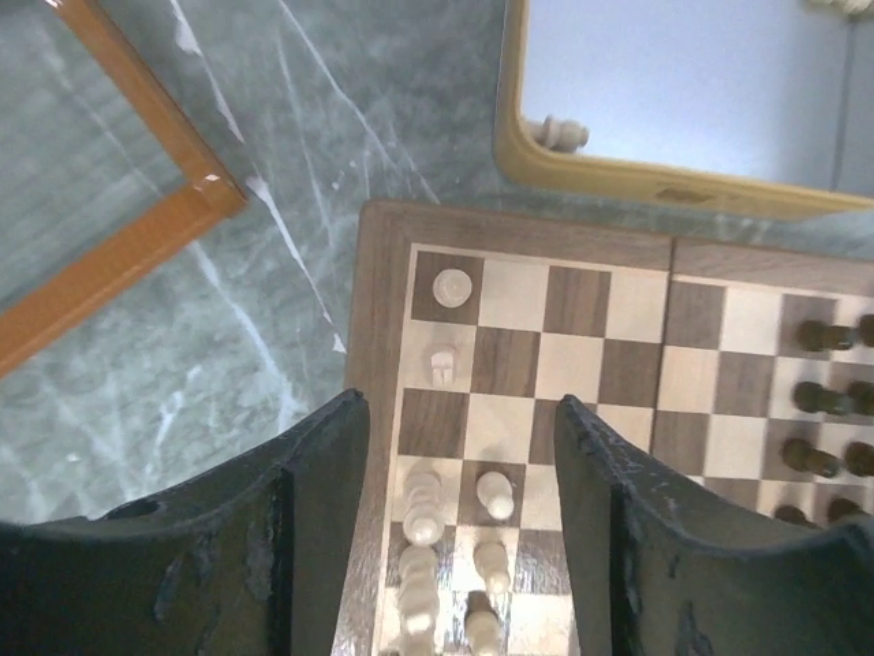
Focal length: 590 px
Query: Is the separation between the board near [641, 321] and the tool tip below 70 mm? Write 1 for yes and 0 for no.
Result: 0
